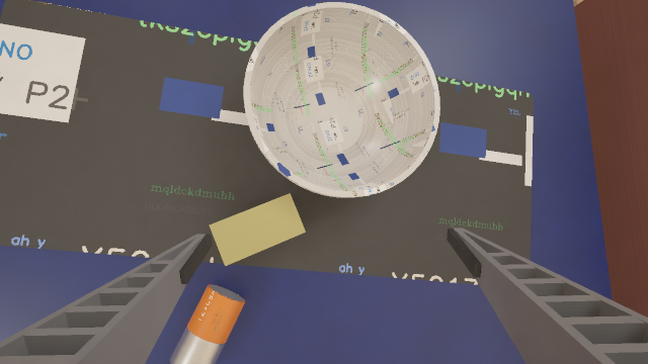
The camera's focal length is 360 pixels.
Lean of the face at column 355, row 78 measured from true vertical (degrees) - 53 deg
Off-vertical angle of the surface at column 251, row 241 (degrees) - 90 deg
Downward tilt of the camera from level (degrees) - 77 deg
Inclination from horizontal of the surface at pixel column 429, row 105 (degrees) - 84 deg
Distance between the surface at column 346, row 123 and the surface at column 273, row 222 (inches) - 5 inches
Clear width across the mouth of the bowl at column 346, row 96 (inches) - 6 inches
